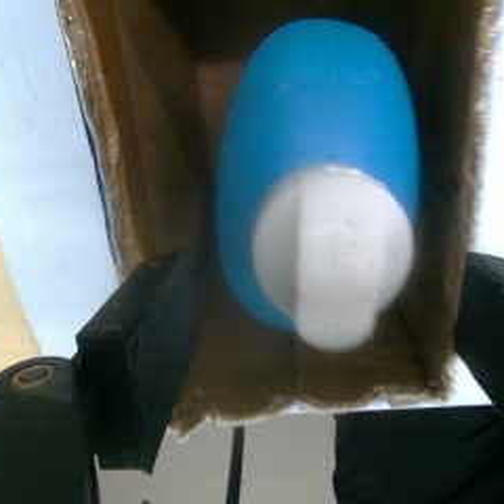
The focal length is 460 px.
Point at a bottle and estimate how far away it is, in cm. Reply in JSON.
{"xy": [301, 278], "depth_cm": 9.0}
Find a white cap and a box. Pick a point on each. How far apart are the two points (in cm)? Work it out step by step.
White cap: pixel (332, 234), depth ~ 8.7 cm
Box: pixel (158, 51), depth ~ 17.4 cm
Gap in the image plane ~ 9.3 cm
Depth gap = 17.4 - 8.7 = 8.7 cm
Total distance = sqrt(gap in the image plane**2 + depth gap**2) = sqrt(9.3**2 + 8.7**2) = 12.7 cm
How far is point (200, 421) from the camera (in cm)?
13.5
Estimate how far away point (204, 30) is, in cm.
25.5
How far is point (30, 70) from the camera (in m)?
0.26
